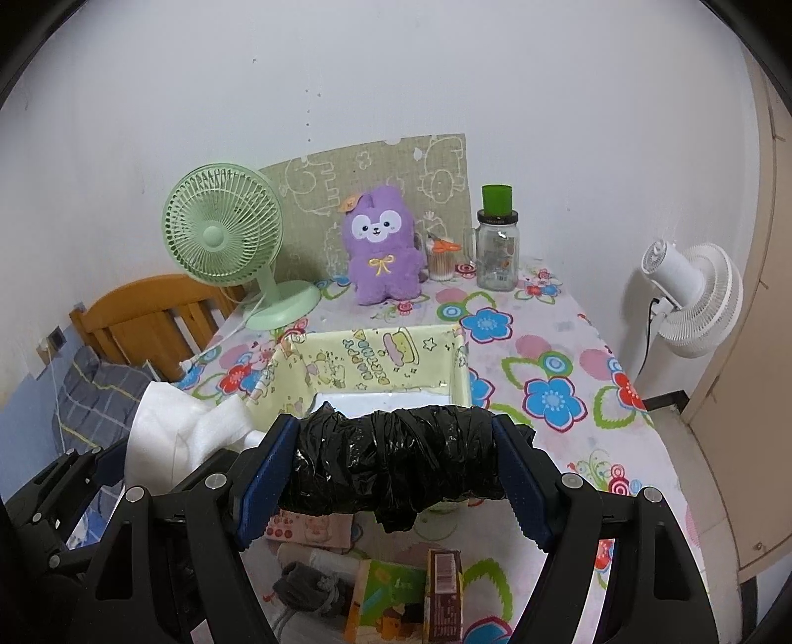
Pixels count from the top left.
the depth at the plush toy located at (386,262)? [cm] 51.6 centimetres
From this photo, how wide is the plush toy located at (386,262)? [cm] 12.1 centimetres
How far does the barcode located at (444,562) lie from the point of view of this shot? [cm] 16.7 centimetres
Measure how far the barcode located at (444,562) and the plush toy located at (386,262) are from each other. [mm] 453 millimetres
